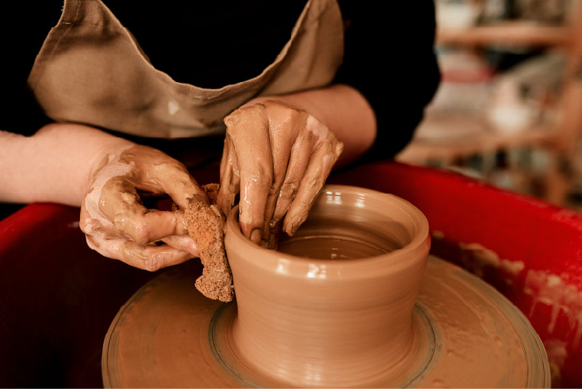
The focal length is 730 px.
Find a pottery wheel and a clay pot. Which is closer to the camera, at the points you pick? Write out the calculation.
Pottery wheel: at (208, 351), depth ~ 52.1 cm
Clay pot: at (331, 292), depth ~ 46.1 cm
Comparison: 46.1 < 52.1
Closer to the camera: clay pot
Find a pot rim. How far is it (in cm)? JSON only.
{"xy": [335, 264], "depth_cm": 45.9}
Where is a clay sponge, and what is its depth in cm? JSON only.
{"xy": [210, 247], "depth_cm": 49.7}
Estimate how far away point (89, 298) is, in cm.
64.1
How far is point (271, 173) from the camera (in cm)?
50.9
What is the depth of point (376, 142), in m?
0.765
